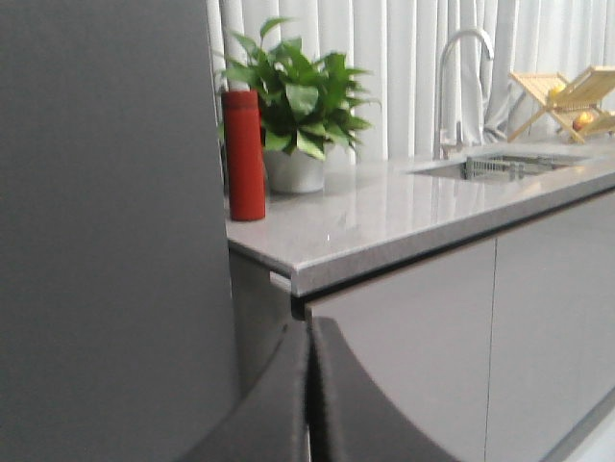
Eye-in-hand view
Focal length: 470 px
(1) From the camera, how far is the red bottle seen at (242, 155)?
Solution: about 89.3 cm
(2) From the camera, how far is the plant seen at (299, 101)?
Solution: about 104.4 cm
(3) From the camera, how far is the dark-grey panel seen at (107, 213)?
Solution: about 50.7 cm
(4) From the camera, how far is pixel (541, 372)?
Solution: about 126.2 cm
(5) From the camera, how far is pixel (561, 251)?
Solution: about 120.4 cm
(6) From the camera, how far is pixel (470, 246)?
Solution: about 94.6 cm
